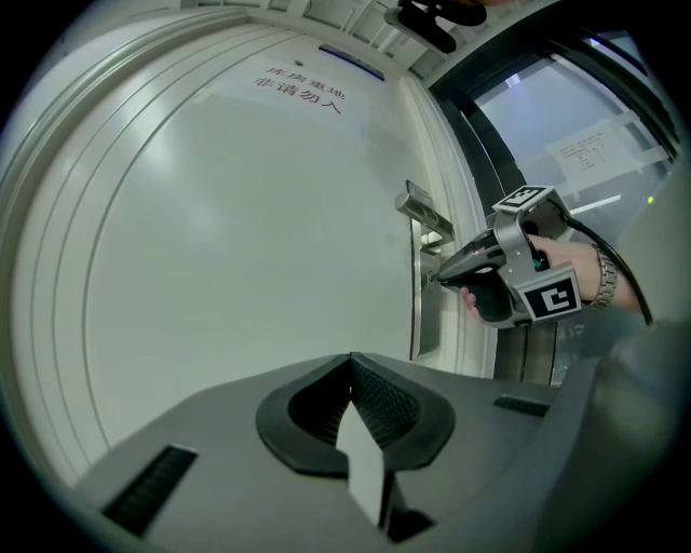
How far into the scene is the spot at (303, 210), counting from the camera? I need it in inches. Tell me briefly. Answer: It's about 7.3 inches away.
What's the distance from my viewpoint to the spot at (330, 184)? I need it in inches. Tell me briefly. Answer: That's 8.2 inches.
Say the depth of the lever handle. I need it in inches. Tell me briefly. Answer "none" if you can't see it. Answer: That's 7.3 inches.
